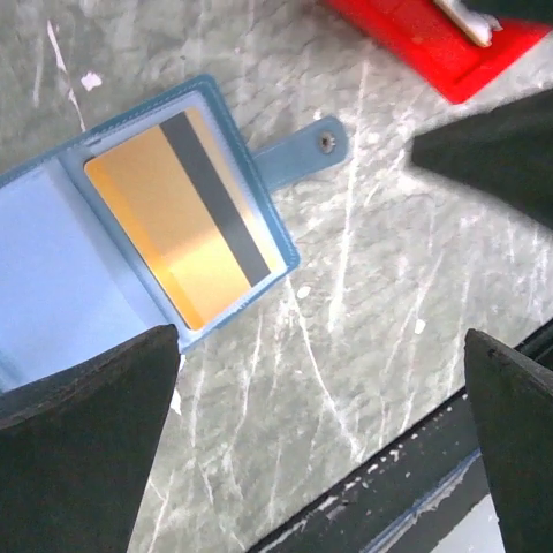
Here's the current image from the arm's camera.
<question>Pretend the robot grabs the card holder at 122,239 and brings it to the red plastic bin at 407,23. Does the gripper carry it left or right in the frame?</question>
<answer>right</answer>
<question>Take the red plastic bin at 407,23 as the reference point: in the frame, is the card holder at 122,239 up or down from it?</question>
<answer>down</answer>
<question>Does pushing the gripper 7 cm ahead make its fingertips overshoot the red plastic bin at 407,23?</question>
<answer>no</answer>
